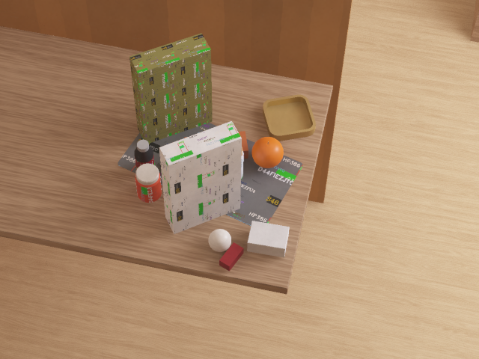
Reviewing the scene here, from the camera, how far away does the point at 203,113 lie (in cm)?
280.5

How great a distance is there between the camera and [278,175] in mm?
2758

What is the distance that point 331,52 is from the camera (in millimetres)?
3049

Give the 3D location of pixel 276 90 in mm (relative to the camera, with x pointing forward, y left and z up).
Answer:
(2915, -102, 243)

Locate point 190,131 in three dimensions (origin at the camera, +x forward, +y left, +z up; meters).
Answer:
(2.835, 0.131, 0.129)

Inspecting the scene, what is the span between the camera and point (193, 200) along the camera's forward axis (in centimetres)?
256.8

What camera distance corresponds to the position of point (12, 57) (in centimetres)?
297.2

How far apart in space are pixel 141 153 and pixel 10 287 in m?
1.06

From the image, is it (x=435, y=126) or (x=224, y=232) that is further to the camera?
(x=435, y=126)

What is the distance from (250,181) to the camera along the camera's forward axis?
274.7cm

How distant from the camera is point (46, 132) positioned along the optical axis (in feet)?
9.28

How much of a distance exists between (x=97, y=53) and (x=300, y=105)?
0.59 metres

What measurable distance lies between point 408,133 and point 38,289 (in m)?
1.43

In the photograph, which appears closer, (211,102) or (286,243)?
(286,243)

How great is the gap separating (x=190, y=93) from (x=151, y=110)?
10.8 cm

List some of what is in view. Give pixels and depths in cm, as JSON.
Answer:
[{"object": "block", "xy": [231, 256], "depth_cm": 259.3}, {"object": "box", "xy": [172, 87], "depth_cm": 266.5}]

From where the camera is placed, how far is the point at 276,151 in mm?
2718

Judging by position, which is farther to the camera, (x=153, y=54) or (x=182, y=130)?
(x=182, y=130)
